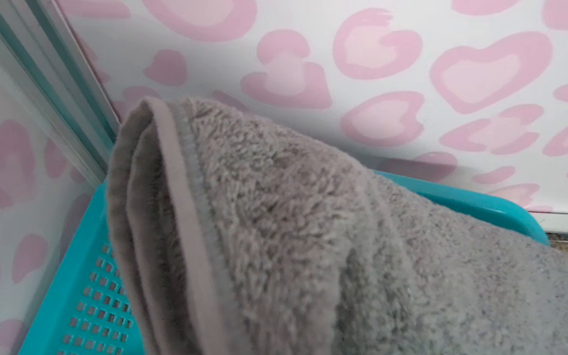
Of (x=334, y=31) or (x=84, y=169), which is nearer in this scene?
(x=334, y=31)

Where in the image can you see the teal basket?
(69, 332)

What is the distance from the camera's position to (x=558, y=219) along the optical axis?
1.405ft

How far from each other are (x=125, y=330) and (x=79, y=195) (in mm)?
120

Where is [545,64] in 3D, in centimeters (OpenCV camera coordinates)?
(17.5, -7.2, 25.5)

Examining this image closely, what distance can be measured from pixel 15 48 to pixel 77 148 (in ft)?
0.329

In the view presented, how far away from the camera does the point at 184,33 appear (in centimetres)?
23.4

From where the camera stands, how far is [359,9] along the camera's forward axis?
0.717 feet

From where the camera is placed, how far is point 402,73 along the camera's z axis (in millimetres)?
263

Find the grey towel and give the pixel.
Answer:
(403, 303)

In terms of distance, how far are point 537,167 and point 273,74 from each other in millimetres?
273

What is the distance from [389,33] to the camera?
0.233m

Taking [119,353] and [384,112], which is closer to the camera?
[384,112]

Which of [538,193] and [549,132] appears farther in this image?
[538,193]

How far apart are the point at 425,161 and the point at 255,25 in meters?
0.217

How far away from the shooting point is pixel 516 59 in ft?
0.825

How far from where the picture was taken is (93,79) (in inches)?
10.54

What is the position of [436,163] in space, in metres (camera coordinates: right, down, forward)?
(0.145, -0.014, 0.364)

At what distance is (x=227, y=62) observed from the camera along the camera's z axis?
0.255 m
